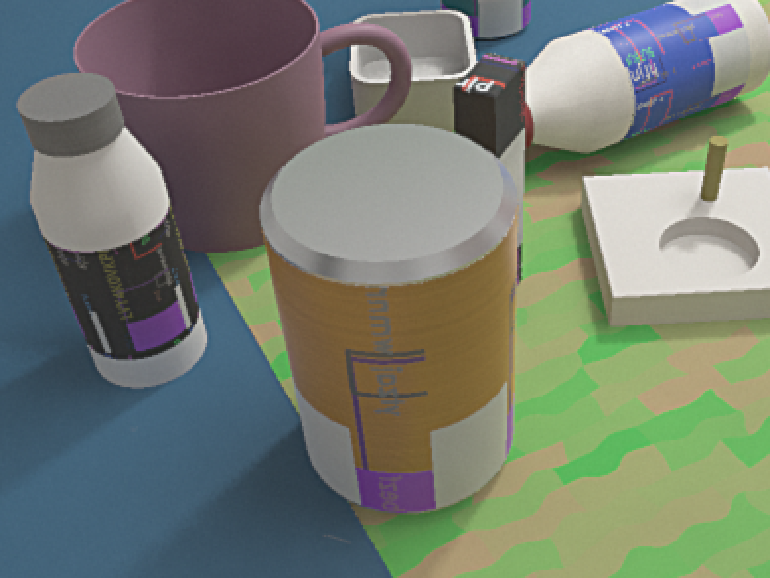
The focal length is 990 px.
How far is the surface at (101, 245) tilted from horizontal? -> roughly 89 deg
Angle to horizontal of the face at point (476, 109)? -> roughly 90 deg
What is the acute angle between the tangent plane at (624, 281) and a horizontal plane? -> roughly 0 deg
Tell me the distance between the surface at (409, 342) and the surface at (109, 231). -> roughly 12 centimetres
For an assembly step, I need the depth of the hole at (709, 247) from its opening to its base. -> roughly 1 centimetre
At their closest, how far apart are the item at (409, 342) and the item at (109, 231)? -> roughly 6 centimetres
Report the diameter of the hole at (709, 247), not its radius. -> roughly 4 centimetres
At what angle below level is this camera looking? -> roughly 42 deg
